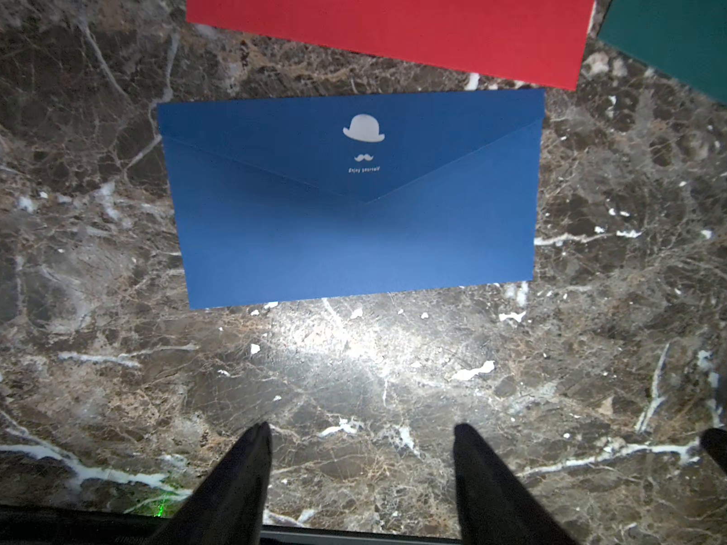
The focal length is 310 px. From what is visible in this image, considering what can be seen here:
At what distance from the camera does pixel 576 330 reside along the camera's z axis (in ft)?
0.732

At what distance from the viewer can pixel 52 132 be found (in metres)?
0.157

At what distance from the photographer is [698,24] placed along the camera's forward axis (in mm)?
184

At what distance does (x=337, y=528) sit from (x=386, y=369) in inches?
5.05

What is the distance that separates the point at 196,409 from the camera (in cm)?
20.3

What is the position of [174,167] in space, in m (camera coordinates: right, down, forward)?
(-0.106, -0.055, 0.167)

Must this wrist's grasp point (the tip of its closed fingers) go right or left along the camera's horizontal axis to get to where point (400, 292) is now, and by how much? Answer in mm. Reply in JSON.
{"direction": "right", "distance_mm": 26}

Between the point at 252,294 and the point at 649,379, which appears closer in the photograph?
the point at 252,294

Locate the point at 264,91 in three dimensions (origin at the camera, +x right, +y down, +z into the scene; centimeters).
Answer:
(-5.5, -9.4, 16.5)

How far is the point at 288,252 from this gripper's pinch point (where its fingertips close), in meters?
0.116

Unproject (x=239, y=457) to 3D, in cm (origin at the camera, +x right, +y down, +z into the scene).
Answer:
(-3.2, 4.4, 7.9)

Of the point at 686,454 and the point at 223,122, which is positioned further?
the point at 686,454

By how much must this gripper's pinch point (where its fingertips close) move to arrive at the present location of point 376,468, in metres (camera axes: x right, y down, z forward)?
(0.012, 0.087, 0.133)

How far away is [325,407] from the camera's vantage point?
21.3cm

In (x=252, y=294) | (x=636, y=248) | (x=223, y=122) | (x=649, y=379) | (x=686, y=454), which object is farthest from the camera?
(x=686, y=454)

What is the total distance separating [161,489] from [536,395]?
0.275 meters

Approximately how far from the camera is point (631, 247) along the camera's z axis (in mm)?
213

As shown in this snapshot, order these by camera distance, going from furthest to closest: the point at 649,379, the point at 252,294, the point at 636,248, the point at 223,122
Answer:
the point at 649,379 > the point at 636,248 > the point at 252,294 > the point at 223,122

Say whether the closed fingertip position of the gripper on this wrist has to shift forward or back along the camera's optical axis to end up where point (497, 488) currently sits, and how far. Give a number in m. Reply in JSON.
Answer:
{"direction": "back", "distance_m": 0.027}

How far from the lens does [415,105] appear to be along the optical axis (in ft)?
0.573

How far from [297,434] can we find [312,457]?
0.021 metres

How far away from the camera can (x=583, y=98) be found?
0.186m

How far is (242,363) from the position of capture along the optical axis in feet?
0.654

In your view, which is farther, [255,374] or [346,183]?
[255,374]

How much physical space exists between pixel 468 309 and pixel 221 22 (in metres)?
0.213

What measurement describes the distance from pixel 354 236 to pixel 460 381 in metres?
0.123

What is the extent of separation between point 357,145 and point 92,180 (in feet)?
0.489
